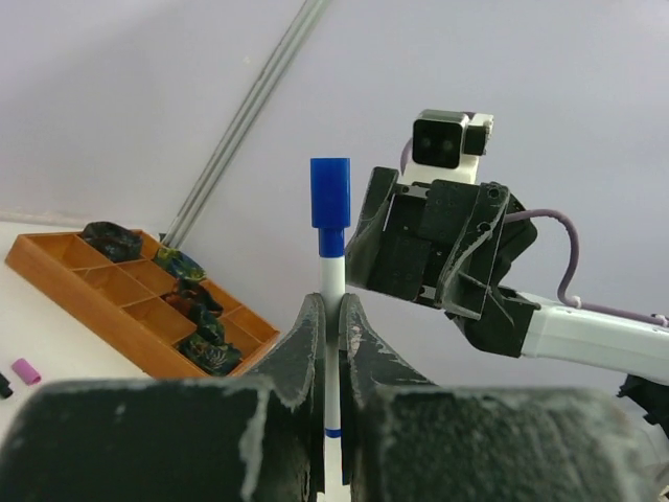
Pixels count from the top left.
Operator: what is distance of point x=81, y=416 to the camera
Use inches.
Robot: 1.3 inches.
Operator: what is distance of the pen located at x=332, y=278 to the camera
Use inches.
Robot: 5.5 inches.
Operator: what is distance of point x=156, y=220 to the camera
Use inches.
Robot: 36.4 inches.
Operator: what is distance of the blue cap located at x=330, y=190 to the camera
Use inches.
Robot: 5.2 inches.
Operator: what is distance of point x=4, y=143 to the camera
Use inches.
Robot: 22.8 inches.
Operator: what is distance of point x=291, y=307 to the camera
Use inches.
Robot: 35.3 inches.
